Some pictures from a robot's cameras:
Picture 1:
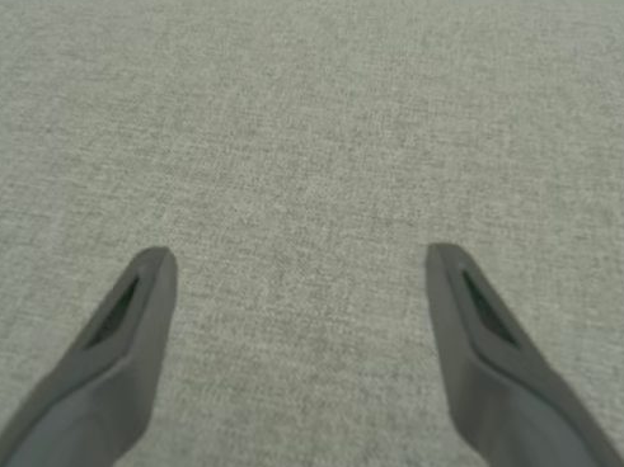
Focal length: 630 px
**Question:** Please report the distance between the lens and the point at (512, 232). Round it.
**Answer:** 0.15 metres

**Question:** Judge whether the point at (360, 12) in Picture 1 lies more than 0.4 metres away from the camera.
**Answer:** no

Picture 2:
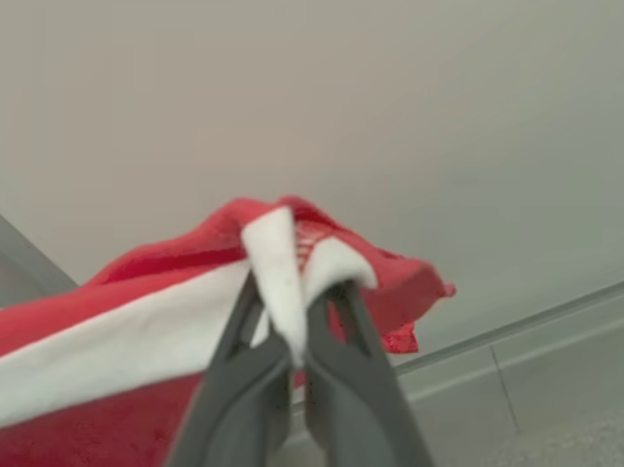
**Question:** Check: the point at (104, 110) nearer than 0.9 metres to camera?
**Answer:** yes

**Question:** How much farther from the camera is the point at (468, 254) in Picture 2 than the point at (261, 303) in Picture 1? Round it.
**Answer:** 0.38 metres

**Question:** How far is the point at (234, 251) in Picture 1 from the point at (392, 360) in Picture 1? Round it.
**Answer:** 0.04 metres

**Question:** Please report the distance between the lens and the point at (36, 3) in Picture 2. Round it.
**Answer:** 0.36 metres

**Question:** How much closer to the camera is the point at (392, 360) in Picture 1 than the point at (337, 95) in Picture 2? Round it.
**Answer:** 0.29 metres

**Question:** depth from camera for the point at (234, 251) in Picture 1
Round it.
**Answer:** 0.14 metres

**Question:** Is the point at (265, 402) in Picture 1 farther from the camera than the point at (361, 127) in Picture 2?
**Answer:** no

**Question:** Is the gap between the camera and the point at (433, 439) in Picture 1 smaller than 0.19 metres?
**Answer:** yes

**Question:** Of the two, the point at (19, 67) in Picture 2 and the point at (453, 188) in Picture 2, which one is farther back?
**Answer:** the point at (453, 188) in Picture 2

